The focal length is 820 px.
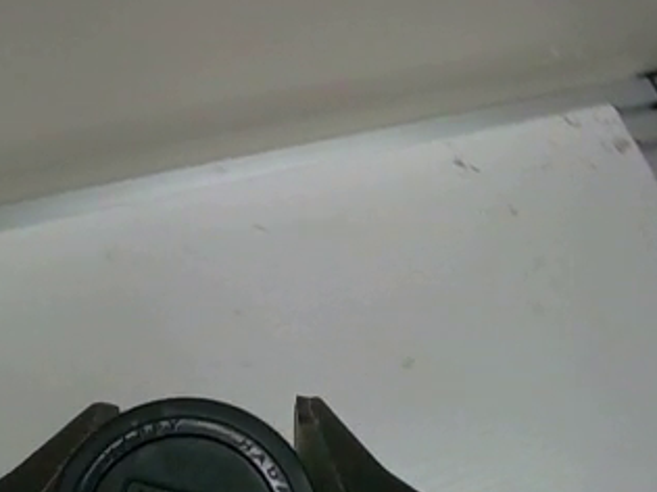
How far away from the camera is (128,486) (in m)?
0.09

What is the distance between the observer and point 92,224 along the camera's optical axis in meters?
0.48

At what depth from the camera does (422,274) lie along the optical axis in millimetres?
476

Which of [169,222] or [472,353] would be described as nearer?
[472,353]

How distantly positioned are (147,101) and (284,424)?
0.642ft

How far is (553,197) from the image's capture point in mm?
513

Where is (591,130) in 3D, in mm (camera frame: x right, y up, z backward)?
(164, 72, -544)

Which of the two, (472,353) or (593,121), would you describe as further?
(593,121)

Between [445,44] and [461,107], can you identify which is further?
[461,107]

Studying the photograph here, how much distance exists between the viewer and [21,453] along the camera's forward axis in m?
0.40

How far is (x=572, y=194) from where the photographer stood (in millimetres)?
515

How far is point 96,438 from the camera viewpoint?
0.317ft

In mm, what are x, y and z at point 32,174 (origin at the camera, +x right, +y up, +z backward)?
(-179, 44, -483)

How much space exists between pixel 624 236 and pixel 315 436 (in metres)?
0.42

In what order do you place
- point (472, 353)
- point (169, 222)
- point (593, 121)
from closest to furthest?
point (472, 353)
point (169, 222)
point (593, 121)

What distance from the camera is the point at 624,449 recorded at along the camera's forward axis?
429 millimetres

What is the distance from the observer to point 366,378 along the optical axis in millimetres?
438

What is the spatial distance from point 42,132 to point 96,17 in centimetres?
8.8

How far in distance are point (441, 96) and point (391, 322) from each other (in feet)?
0.55

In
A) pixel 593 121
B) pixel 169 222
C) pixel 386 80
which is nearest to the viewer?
pixel 169 222

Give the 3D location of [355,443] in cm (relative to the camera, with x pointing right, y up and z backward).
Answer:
(0.4, -2.9, -11.8)

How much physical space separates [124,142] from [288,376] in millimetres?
173

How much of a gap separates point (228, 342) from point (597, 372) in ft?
0.65
